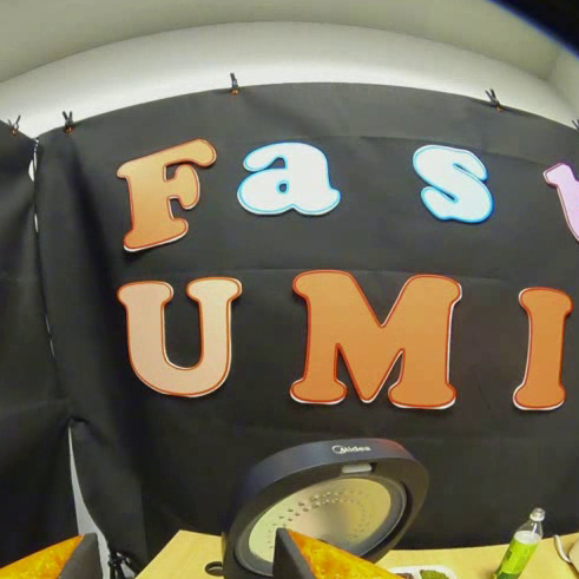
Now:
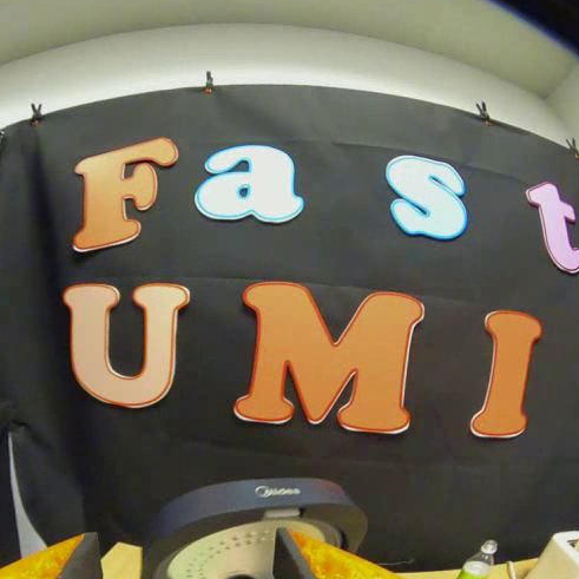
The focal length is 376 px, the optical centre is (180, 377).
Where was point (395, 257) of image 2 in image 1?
[430, 242]
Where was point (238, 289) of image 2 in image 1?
[287, 279]
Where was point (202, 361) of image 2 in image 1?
[256, 349]
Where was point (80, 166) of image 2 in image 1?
[122, 170]
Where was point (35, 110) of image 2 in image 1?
[67, 117]
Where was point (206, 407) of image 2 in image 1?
[263, 392]
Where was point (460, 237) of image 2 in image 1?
[488, 220]
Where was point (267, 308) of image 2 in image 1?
[315, 295]
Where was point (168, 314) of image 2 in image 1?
[222, 306]
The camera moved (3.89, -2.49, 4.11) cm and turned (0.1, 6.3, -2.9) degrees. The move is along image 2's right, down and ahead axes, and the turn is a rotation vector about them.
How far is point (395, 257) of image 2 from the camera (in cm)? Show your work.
Match in image 1: (430, 242)
Lens distortion: too large to triangulate
Depth ≈ 66.0 cm
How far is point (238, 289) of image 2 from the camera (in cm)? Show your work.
Match in image 1: (287, 279)
Lens distortion: too large to triangulate
Depth ≈ 76.1 cm
